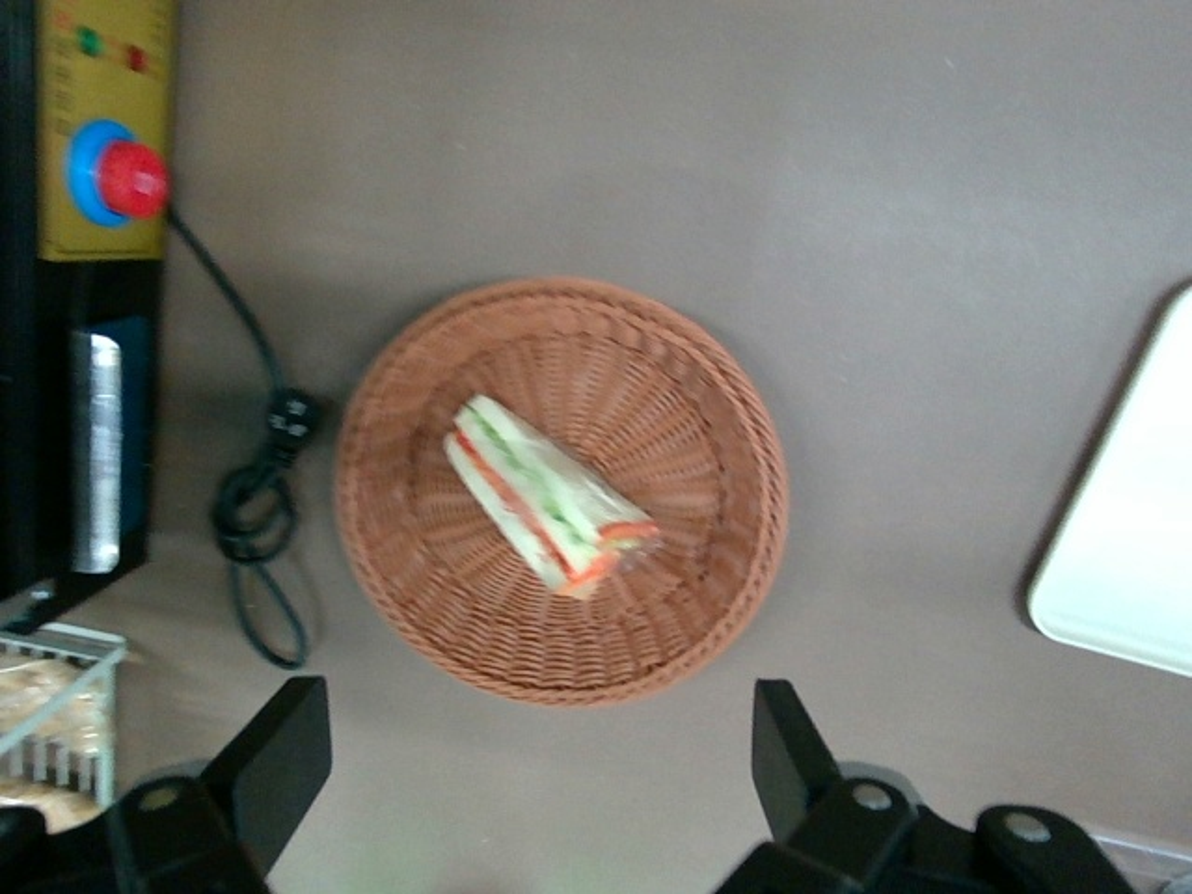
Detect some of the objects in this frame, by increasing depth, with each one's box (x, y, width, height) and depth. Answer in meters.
wrapped sandwich: [445, 395, 214, 205], 0.409 m
black yellow control box: [37, 0, 140, 261], 0.410 m
brown wicker basket: [337, 279, 451, 427], 0.490 m
white tray: [1028, 289, 164, 387], 0.517 m
white wire basket: [0, 624, 127, 184], 0.617 m
packaged bread: [0, 777, 101, 57], 0.619 m

